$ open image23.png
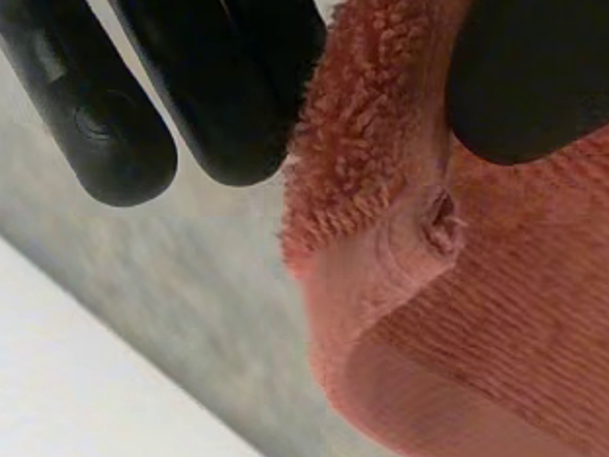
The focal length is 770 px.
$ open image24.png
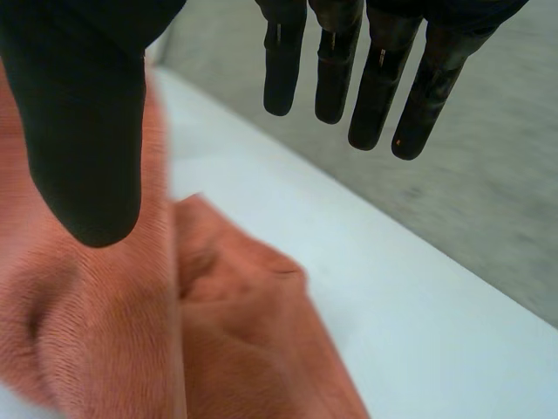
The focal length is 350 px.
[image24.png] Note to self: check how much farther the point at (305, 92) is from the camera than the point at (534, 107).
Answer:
20.5 centimetres
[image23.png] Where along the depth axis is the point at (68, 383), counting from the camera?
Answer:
64.1 centimetres
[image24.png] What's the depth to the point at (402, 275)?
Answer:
52.9 centimetres
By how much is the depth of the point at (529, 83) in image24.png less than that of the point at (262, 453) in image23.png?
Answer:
20.8 centimetres
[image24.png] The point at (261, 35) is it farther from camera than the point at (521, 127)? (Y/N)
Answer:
Y
